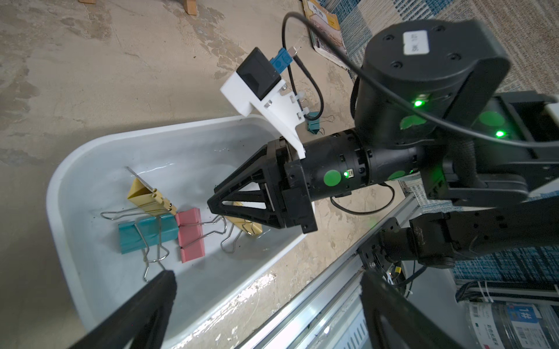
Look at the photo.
Q1. If a right-to-left scan line sweeps across the photo, does it pass the gripper after or before the yellow clip near <148, 196>?
A1. before

Q2. Which side edge of the frame is the storage box near <60, 188> farthest from: left or right?
A2. right

Q3. Ignoring the half of the frame that the pink clip near <190, 235> is missing from, which half remains to look at, left or right?
A3. left

Q4. Assuming grippers parked at each side edge of the image and the closer one picks things up, will the left gripper pick up the storage box near <60, 188>?
A4. yes

